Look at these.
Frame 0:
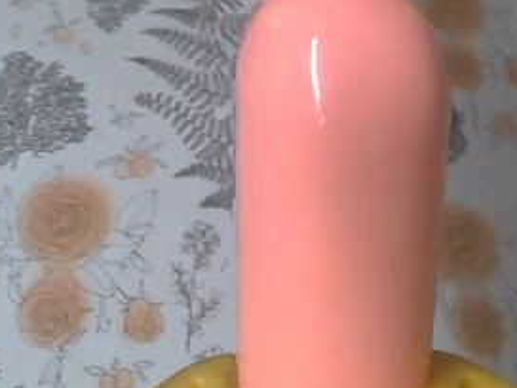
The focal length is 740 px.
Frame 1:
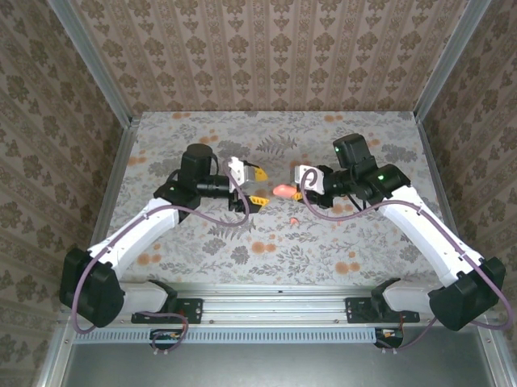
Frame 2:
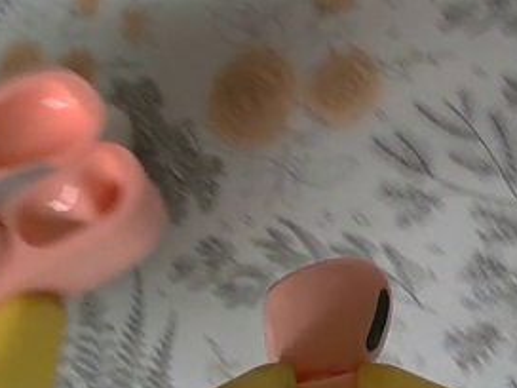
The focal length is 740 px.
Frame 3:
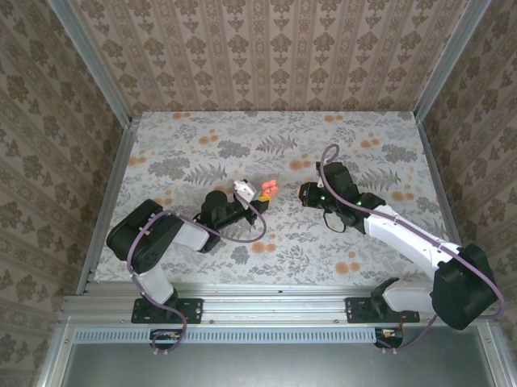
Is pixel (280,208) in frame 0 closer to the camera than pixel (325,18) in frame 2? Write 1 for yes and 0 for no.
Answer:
1
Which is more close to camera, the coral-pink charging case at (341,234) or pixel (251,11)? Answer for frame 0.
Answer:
The coral-pink charging case at (341,234)
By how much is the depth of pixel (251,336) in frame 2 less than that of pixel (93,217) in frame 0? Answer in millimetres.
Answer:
74 mm
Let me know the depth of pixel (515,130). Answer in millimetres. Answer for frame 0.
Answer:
410 mm
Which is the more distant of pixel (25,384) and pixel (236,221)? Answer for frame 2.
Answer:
Pixel (236,221)
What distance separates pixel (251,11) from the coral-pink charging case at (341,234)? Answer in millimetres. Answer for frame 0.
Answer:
350 mm
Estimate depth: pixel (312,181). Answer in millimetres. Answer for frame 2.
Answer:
272 mm
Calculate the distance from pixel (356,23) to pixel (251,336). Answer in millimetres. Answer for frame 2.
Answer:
121 mm
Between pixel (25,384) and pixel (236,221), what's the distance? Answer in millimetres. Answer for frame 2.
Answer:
127 mm
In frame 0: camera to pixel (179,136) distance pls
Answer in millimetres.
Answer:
372 mm
